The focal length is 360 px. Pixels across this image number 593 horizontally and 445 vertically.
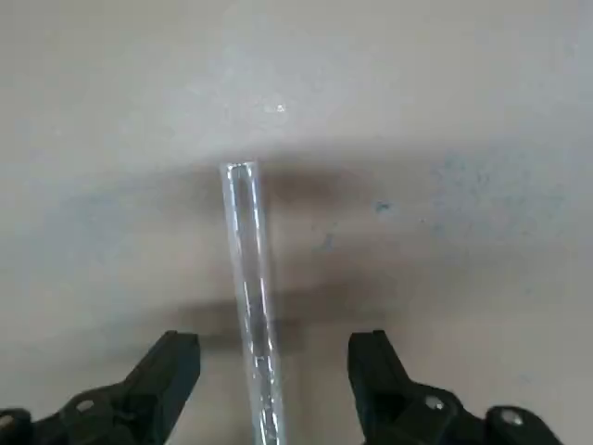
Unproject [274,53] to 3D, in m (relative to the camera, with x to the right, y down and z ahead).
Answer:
(-0.012, -0.081, 0.167)

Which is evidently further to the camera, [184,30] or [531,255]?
[531,255]

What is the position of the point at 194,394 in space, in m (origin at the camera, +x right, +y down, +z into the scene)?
(-0.059, 0.094, 0.199)

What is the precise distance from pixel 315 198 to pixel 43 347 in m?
0.16

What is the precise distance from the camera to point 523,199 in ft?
0.62

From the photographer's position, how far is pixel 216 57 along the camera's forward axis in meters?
0.17

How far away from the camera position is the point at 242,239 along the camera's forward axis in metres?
0.18

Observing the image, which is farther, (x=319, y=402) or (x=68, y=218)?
(x=319, y=402)

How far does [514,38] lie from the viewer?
6.75 inches

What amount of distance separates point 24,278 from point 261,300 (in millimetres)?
121

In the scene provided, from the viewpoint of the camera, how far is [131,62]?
164 mm

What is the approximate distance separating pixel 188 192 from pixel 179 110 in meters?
0.04

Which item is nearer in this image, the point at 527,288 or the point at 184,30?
the point at 184,30

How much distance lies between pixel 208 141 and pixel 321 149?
56mm

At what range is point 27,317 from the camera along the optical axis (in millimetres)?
185

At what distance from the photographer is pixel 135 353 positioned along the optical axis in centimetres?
19.3

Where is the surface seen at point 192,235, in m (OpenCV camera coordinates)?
(-0.054, 0.004, 0.182)

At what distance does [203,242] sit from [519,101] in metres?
0.17

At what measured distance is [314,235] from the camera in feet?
0.61

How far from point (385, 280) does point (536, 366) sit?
0.11 meters

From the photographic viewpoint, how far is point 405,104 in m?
0.17
